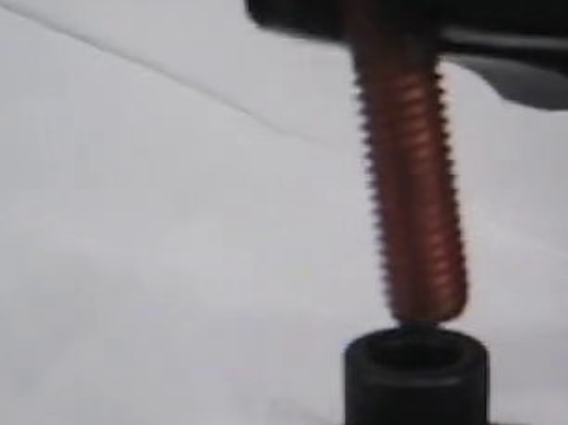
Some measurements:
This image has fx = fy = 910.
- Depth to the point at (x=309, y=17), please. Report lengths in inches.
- The point at (x=309, y=17) sits about 4.3 inches away.
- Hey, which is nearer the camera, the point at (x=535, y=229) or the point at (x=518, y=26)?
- Looks like the point at (x=518, y=26).
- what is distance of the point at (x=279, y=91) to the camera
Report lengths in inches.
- I'd say 27.9 inches.
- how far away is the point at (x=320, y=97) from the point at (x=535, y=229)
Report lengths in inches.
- Estimated: 7.6 inches.
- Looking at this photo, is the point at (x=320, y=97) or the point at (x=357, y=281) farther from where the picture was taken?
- My answer is the point at (x=320, y=97).
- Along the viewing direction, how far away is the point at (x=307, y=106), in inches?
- Close to 27.8 inches.
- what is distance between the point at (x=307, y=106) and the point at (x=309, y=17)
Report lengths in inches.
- approx 23.6 inches
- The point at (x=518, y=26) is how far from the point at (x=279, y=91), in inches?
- My estimate is 24.0 inches.
